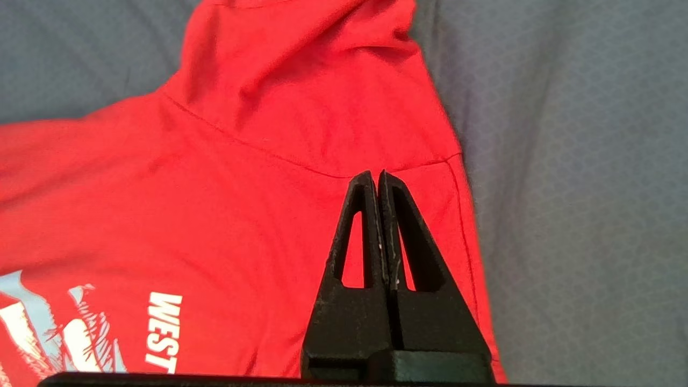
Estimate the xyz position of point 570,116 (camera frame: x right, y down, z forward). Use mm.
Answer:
(134, -47, 202)

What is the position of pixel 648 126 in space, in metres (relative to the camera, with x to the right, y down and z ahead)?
(0.176, -0.040, 0.197)

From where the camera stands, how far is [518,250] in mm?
211

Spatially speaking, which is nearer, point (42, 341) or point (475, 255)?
point (475, 255)

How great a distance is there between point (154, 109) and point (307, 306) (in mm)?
162

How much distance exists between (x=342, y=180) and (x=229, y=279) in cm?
10.4

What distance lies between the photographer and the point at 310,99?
22.1 cm

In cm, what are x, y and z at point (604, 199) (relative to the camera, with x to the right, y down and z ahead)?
(15.4, 0.2, 20.3)

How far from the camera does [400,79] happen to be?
0.689ft

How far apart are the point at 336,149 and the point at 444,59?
8.7 centimetres

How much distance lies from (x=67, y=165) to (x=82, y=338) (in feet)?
0.43

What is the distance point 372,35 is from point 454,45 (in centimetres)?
5.0

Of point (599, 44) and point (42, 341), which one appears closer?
point (599, 44)

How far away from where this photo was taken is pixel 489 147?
0.644ft

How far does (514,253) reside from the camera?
21.1 centimetres

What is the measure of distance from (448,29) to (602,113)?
10.3 centimetres

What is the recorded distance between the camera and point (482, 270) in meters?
0.19

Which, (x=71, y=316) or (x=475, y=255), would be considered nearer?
(x=475, y=255)

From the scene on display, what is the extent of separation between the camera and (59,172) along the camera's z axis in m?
0.24

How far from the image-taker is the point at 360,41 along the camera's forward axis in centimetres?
20.8

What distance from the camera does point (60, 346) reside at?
0.26 metres
